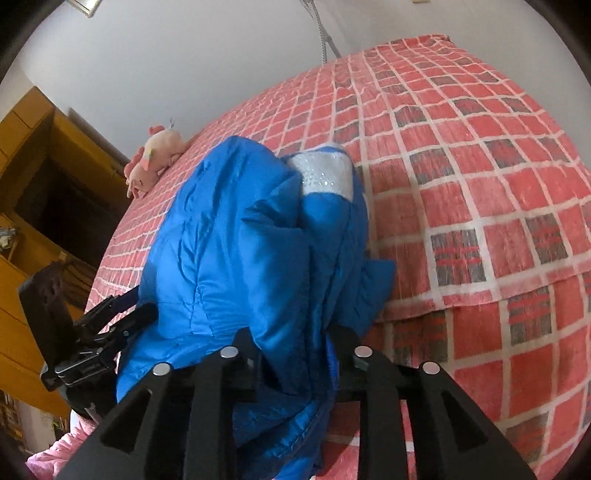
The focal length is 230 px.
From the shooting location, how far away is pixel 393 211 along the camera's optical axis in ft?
0.61

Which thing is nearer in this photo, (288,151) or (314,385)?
(314,385)

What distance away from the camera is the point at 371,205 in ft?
0.66

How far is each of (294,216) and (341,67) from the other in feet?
1.92

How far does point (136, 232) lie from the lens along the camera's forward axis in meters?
0.58

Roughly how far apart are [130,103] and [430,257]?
6.109 feet

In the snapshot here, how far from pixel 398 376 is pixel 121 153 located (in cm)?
234.8

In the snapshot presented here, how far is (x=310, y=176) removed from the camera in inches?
5.09

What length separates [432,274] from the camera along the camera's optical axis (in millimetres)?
144

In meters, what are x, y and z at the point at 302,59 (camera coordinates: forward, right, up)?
(0.788, 0.029, 0.909)

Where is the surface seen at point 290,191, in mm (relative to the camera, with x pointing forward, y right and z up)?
(122, -3, 33)

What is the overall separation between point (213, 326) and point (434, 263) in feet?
0.52

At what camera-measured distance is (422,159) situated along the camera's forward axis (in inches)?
7.64

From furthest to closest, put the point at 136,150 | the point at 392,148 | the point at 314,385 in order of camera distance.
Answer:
1. the point at 136,150
2. the point at 392,148
3. the point at 314,385

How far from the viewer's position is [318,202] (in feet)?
0.39

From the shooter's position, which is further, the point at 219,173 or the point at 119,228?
the point at 119,228

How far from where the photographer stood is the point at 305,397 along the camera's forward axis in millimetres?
93
